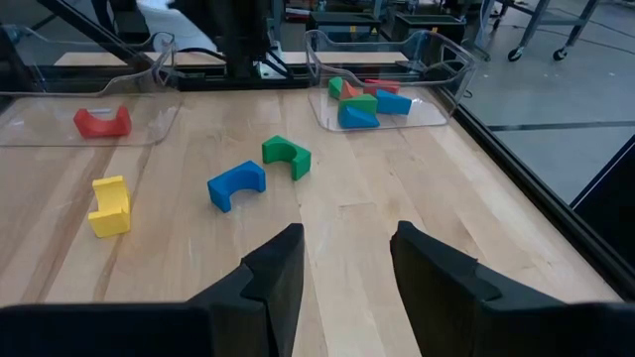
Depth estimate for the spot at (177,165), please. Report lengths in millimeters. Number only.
421
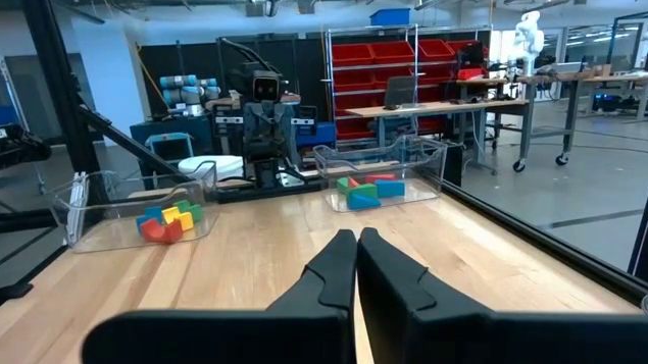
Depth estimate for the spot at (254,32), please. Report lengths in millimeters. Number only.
4522
